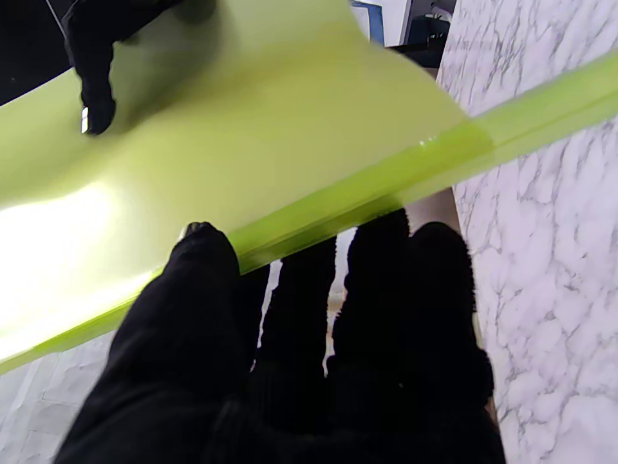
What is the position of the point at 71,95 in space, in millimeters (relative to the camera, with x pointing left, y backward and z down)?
(183, -254, -106)

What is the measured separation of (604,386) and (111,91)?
0.417 metres

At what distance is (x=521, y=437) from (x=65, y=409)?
67.4cm

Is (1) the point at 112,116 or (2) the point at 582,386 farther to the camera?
(2) the point at 582,386

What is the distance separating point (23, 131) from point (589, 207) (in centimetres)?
45.9

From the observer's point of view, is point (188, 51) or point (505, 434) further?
point (505, 434)

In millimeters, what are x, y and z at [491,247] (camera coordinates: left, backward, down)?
(-239, -497, 22)

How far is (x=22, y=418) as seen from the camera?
54.3cm

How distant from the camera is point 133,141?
221 mm

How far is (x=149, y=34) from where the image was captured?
243 millimetres

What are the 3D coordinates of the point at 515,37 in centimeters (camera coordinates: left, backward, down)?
(-25.1, -47.2, -23.8)

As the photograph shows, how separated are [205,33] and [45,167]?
147mm

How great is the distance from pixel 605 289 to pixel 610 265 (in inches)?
0.71

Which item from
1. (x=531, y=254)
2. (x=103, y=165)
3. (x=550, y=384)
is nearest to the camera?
(x=103, y=165)

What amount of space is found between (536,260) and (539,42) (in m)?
0.236

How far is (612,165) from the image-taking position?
11.59 inches

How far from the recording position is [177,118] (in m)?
0.219

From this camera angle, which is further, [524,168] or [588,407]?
[524,168]

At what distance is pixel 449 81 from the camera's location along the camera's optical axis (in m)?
0.739

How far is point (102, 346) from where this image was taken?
619 mm

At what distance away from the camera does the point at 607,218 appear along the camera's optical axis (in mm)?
295

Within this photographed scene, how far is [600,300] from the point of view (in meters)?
0.295

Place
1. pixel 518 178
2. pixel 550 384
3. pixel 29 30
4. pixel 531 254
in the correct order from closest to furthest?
pixel 550 384 < pixel 531 254 < pixel 518 178 < pixel 29 30
